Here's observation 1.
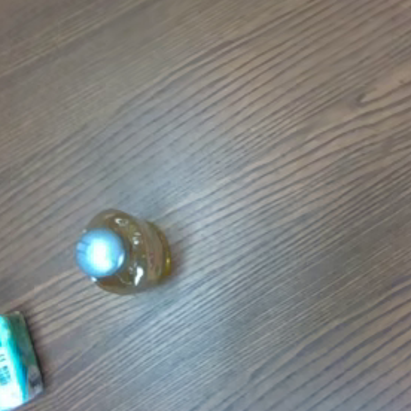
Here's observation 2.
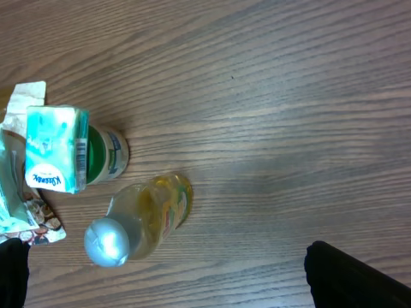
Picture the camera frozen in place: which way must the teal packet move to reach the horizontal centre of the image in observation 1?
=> right
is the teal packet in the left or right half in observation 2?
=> left
